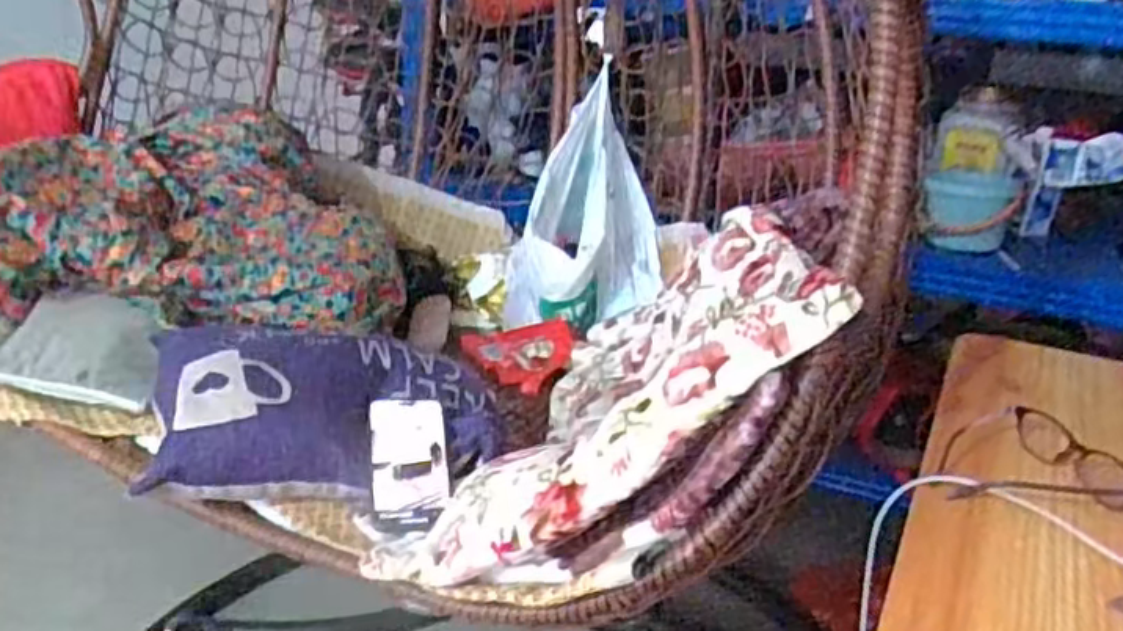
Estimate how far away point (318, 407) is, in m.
0.94
